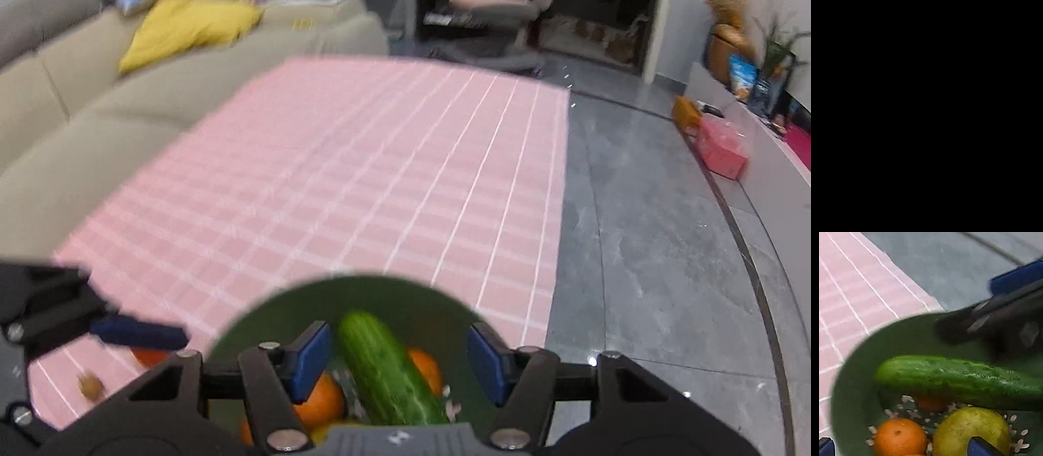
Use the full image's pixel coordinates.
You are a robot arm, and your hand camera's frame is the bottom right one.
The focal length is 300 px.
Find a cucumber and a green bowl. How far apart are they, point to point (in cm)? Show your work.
Cucumber: pixel (964, 381), depth ≈ 23.1 cm
Green bowl: pixel (851, 381), depth ≈ 24.4 cm
Gap in the image plane ≈ 9.0 cm
Depth gap = 24.4 - 23.1 = 1.3 cm
Total distance = sqrt(gap in the image plane^2 + depth gap^2) = sqrt(9.0^2 + 1.3^2) = 9.1 cm
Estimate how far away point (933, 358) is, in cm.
24.4
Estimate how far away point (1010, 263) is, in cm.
127.0
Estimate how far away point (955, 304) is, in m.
1.07
